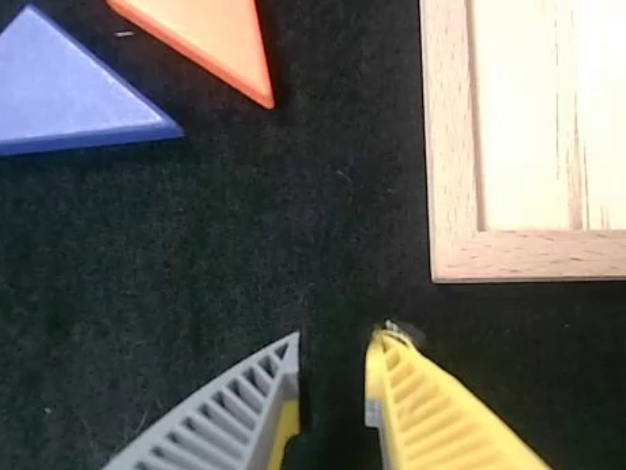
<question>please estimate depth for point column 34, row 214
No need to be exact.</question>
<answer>15 cm</answer>
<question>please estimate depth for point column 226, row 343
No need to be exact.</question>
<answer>14 cm</answer>
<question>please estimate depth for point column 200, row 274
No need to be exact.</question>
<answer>14 cm</answer>
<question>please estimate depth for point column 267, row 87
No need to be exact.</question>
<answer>14 cm</answer>
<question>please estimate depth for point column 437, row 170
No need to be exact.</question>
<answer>14 cm</answer>
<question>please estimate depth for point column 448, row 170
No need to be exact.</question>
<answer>14 cm</answer>
